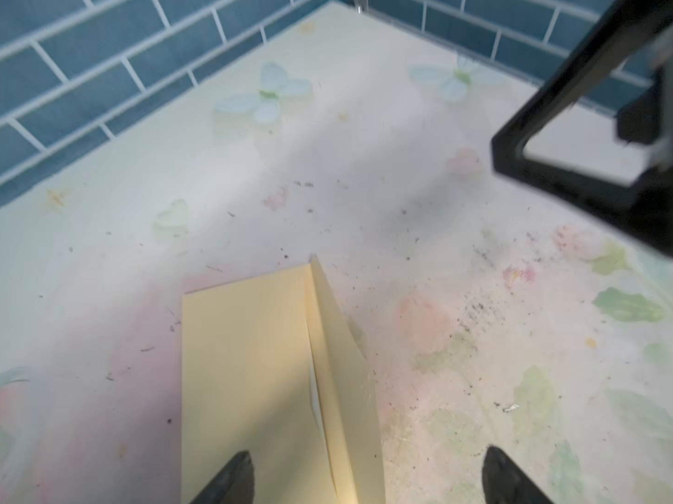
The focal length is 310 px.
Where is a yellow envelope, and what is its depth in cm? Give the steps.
Pixel: (278, 391)
Edge pixels: (182, 395), (374, 395)
Span in pixels = 374 - 182 = 192 px
True span ≈ 14.4 cm
Depth = focal length × true span / span in pixels = 310 × 14.4 / 192 = 23.2 cm
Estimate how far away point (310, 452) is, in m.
0.214
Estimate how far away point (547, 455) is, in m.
0.208
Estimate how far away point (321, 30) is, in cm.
45.1
